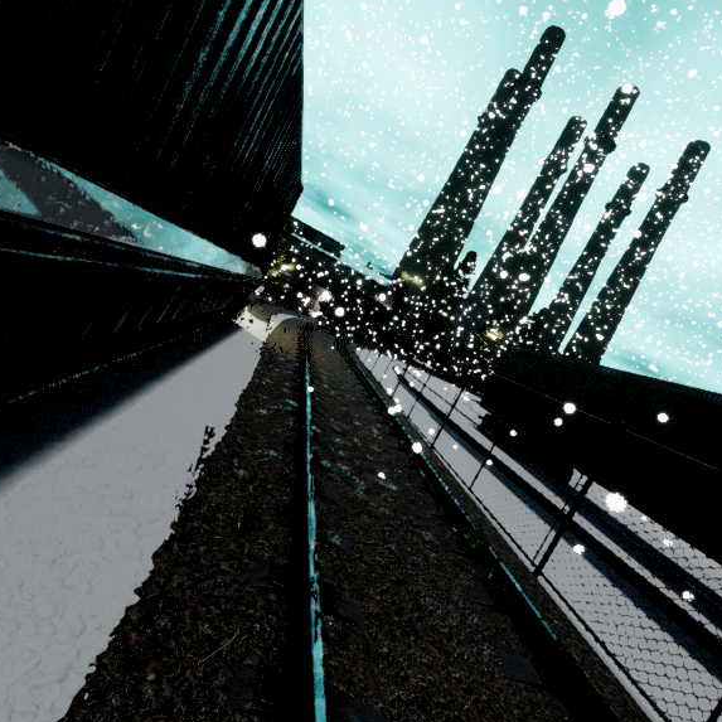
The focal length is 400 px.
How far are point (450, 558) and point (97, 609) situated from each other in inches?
124

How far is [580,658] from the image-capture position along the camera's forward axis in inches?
141

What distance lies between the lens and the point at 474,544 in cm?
422

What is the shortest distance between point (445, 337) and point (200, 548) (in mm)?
66181

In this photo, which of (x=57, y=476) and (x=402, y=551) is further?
(x=402, y=551)

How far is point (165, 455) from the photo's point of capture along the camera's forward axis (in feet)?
11.0

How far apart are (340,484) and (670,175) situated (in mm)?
15964

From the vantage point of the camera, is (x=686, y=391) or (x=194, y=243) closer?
(x=194, y=243)

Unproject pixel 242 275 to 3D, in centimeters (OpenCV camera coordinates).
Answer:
(-200, -144, 680)

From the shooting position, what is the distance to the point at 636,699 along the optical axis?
11.8 feet

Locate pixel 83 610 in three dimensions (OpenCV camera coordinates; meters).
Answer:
(-1.26, 1.14, 1.87)

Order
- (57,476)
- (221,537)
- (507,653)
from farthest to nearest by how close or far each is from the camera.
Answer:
1. (507,653)
2. (221,537)
3. (57,476)

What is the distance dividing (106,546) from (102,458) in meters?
0.80

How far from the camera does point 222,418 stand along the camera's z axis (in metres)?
4.72

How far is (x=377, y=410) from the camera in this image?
9.33m

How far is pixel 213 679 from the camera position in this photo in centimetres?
181

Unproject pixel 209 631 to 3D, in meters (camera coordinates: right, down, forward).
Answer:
(-0.75, 1.35, 2.04)

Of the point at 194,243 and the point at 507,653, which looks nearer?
the point at 507,653

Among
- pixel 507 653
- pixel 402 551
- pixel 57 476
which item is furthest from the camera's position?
pixel 402 551

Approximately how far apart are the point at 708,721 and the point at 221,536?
393 cm

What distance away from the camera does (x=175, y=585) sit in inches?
88.3

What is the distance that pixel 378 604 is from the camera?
2.87 metres

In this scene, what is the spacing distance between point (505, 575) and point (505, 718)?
1.49 meters
